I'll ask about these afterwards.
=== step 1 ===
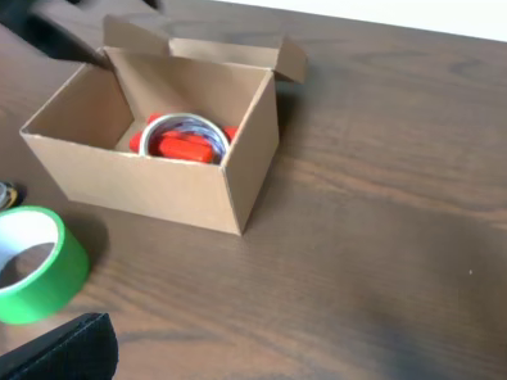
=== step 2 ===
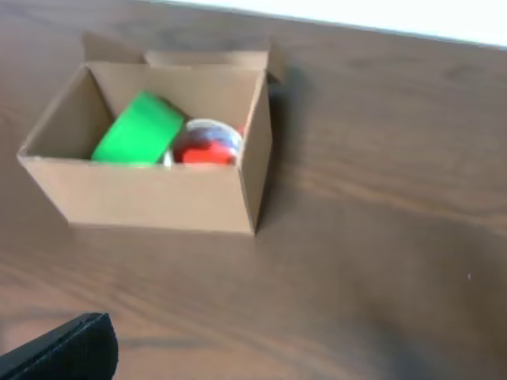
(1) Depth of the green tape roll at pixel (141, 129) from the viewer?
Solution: 42.3 centimeters.
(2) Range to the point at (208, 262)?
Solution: Somewhere near 40.1 centimeters.
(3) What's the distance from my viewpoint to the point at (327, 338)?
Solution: Estimated at 33.9 centimeters.
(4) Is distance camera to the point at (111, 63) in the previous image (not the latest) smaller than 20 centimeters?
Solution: No
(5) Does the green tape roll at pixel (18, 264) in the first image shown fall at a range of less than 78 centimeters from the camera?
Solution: Yes
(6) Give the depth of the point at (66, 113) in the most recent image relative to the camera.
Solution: It's 43.5 centimeters away.
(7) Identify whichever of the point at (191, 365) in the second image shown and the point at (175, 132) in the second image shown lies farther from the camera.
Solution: The point at (175, 132) in the second image shown.
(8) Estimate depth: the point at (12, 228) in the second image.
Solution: 45.7 centimeters from the camera.
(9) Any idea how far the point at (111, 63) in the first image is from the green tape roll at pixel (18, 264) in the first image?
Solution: Just about 22.0 centimeters.
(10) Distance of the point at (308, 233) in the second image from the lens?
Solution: It's 40.8 centimeters away.
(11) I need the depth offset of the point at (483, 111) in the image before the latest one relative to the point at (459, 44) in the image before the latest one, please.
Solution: Estimated -9.4 centimeters.
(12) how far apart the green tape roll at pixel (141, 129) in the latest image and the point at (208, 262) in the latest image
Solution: 14.5 centimeters
